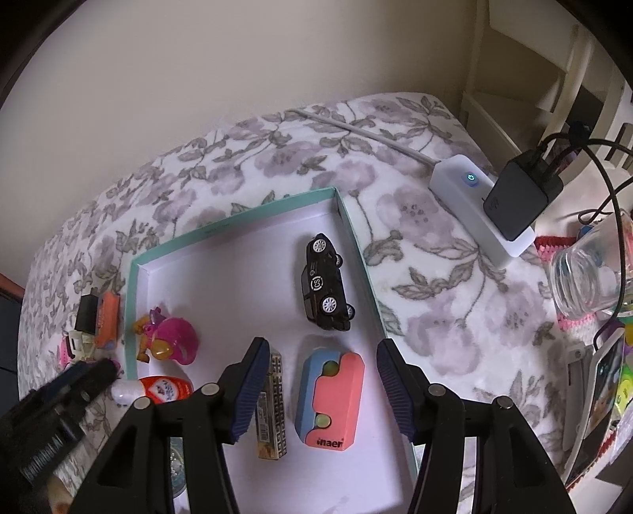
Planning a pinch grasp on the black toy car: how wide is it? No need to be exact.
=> Approx. 30 mm
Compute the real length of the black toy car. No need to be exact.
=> Approx. 68 mm
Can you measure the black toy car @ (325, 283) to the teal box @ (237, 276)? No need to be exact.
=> Approx. 92 mm
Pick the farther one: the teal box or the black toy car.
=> The teal box
